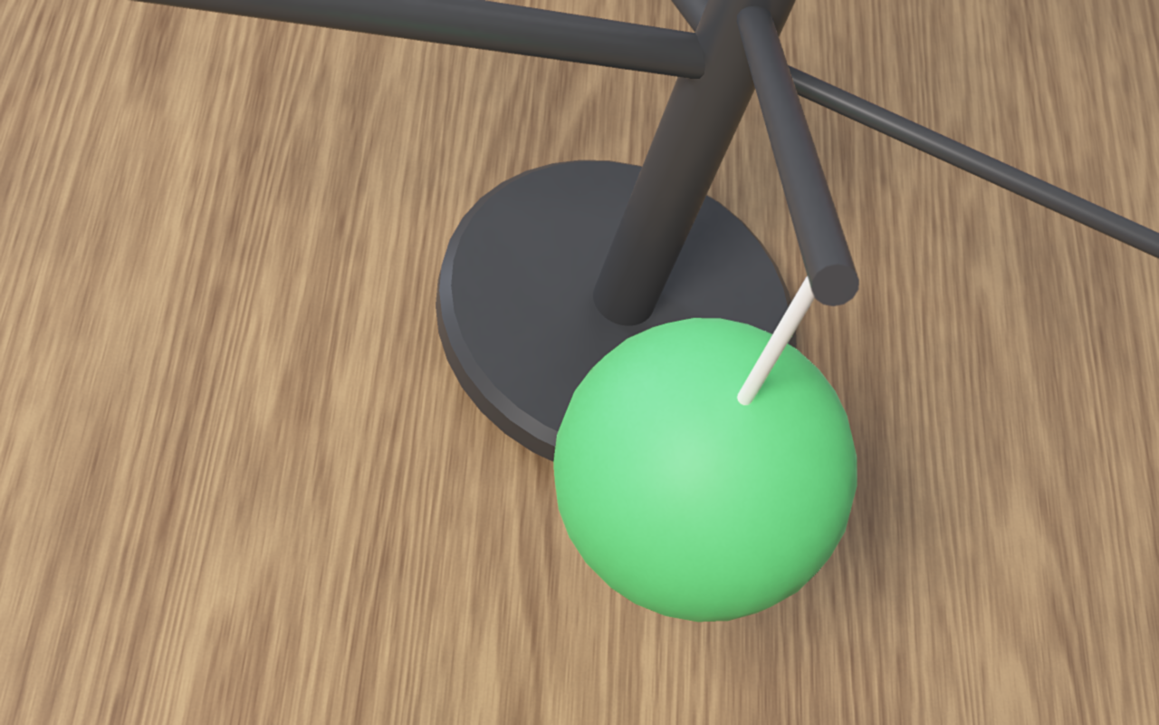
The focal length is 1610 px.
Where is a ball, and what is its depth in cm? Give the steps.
Pixel: (704, 471)
Opposite edges: (598, 362), (813, 577)
Apparent size = √((813 − 598)² + (577 − 362)²) = 304 px
True size ≈ 6.1 cm
Distance from the camera = focal length × true size ÷ apparent size = 1610 × 6.1 ÷ 304 = 32.3 cm
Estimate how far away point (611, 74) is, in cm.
54.2
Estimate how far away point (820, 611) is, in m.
0.45
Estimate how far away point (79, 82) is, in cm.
49.2
